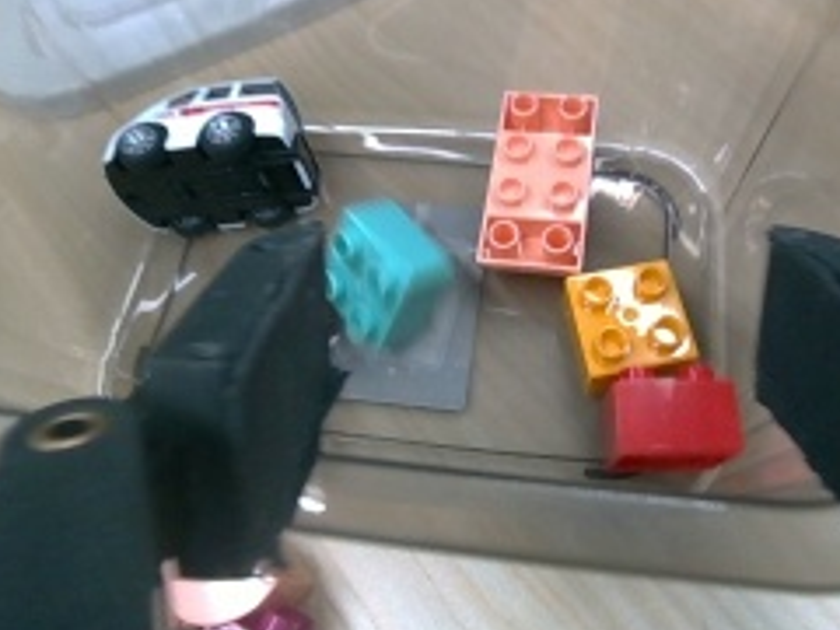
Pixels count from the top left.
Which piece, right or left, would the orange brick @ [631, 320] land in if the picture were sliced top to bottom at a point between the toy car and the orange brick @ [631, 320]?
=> right
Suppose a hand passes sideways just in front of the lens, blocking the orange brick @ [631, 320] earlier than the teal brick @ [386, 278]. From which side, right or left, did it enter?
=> right
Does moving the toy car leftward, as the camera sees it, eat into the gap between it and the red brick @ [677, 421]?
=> no
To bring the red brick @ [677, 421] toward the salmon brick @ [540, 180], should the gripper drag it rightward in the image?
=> no
